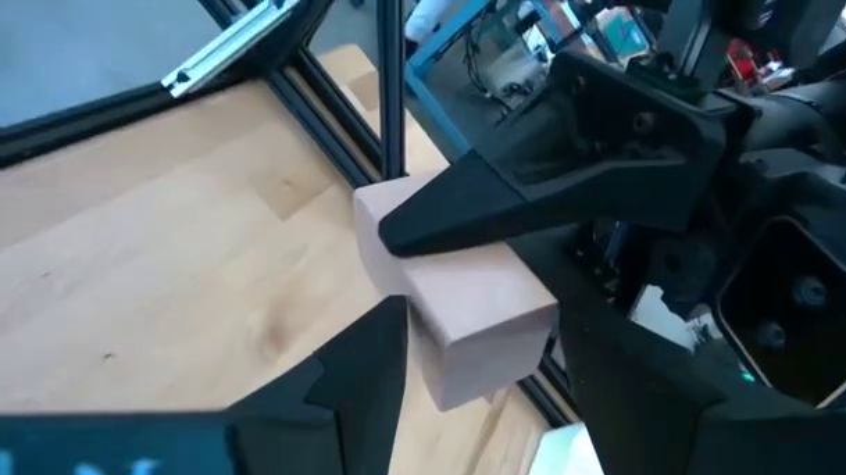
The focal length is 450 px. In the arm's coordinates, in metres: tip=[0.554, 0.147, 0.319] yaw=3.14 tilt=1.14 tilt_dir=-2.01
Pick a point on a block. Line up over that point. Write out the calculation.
Block: pixel (482, 311)
Spot straight below the gripper: (485, 321)
Offset right in the picture ≈ -0.005 m
Offset up in the picture ≈ -0.001 m
Picture right, in the arm's axes = (cos(yaw), sin(yaw)) = (cos(3.14), sin(3.14)) = (-1.000, 0.002)
Picture up, in the arm's axes = (-sin(yaw), cos(yaw)) = (-0.002, -1.000)
Move = offset right * picture right + offset up * picture up = -0.005 * (-1.000, 0.002) + (-0.001) * (-0.002, -1.000) = (0.005, 0.001) m
Goal = tip + move = (0.554, 0.147) + (0.005, 0.001) = (0.559, 0.148) m
Distance to move = sqrt(0.005^2 + 0.001^2) = 0.005 m
Lined up before the move (within 0.02 m)? 0.005 < 0.02, so yes
